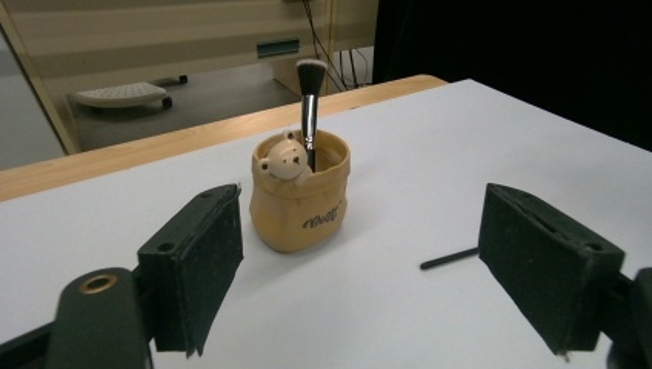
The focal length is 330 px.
Question: Please identify which of point <31, 309> and point <122, 254> is nearest the camera.
Answer: point <31, 309>

Question: In the actual world, point <462, 125> is how far from point <340, 292>? Roughly is fine.
Answer: 34 cm

Question: Give the depth of point <172, 183> relative to the camera. Roughly is fine.
Answer: 34 cm

Question: Checking: how far is point <172, 183> from point <122, 254>? Roughly is fine.
Answer: 9 cm

